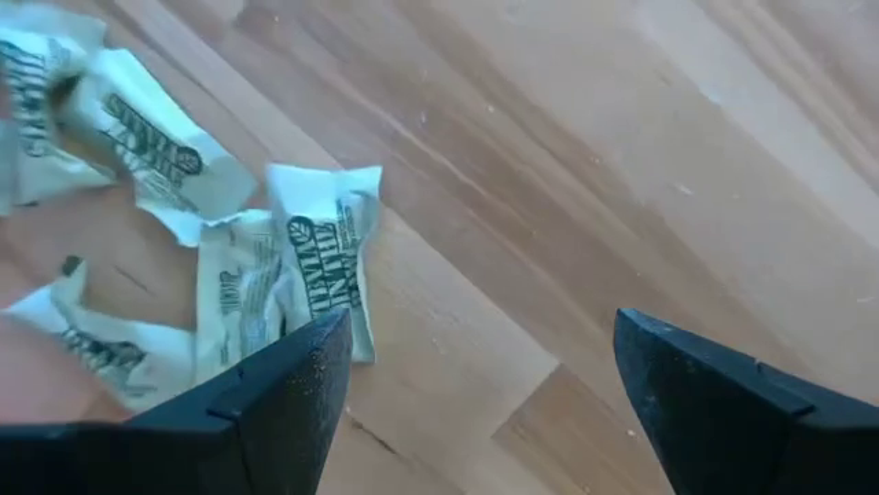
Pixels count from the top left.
- How far does the packet at column 120, row 114 sit to either side of the jaws? No need to be exact. Spell it out.
- Eleven centimetres left.
- wrist camera vertical offset from the gripper axis to the packet at column 120, row 114
No need to be exact. Spell it out.
- Five centimetres up.
